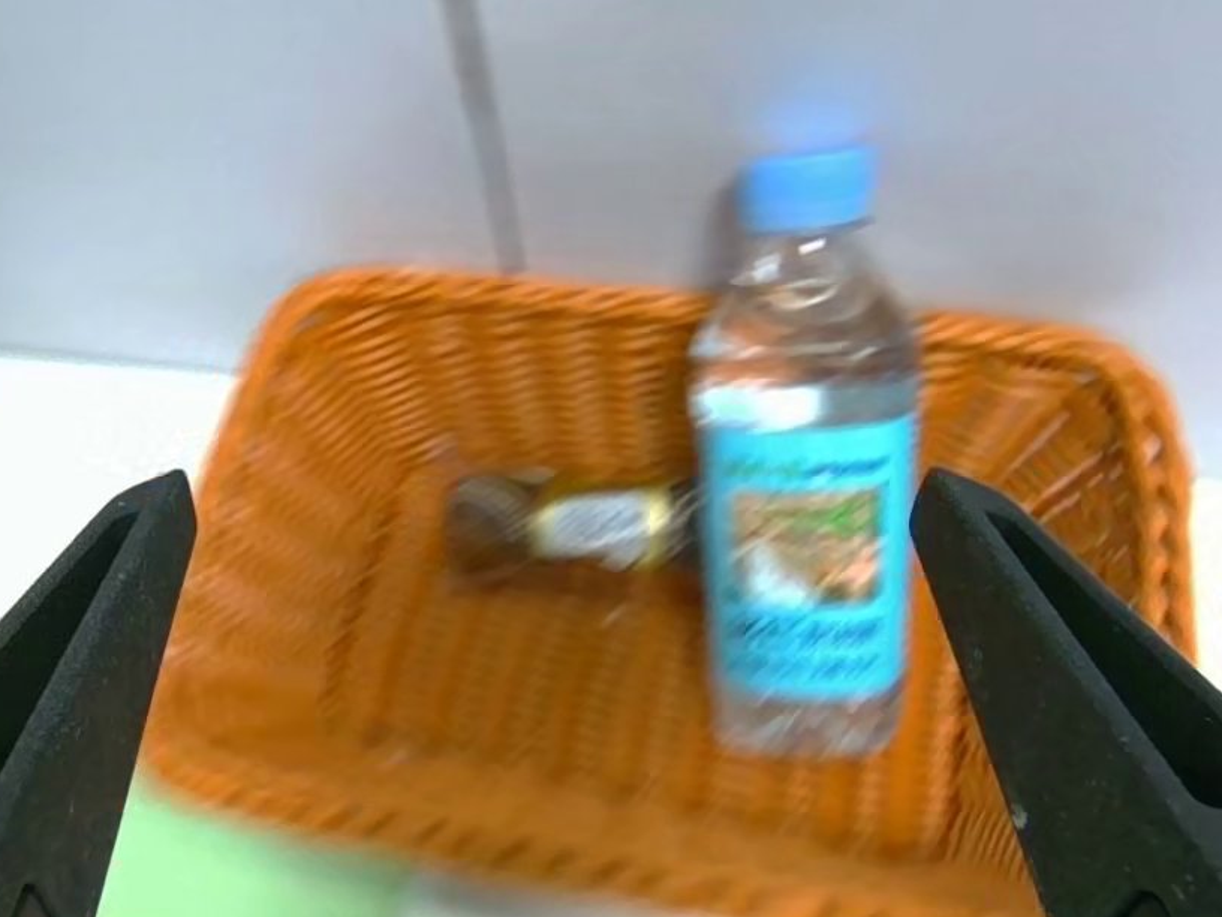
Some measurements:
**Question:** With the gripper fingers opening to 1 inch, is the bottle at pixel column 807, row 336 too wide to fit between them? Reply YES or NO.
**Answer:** YES

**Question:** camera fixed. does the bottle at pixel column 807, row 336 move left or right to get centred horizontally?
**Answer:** left

